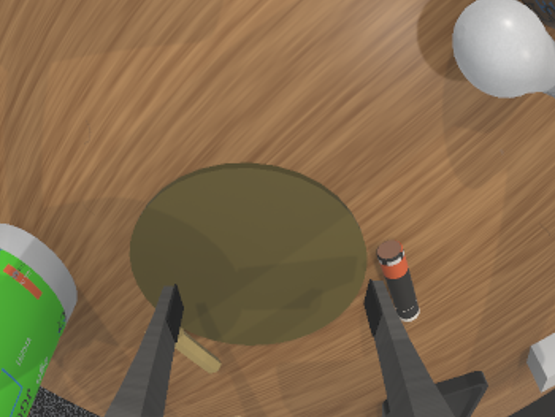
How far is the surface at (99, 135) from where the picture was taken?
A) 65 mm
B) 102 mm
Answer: B) 102 mm
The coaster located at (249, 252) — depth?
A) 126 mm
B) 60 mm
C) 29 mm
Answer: A) 126 mm
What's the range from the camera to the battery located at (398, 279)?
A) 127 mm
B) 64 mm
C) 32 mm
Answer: A) 127 mm
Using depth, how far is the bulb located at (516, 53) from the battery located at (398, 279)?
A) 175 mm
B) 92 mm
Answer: B) 92 mm
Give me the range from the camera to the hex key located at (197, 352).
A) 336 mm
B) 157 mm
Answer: B) 157 mm
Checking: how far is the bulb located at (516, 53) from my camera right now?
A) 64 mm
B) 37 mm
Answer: A) 64 mm
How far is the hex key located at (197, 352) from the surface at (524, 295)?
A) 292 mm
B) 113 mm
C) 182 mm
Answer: C) 182 mm
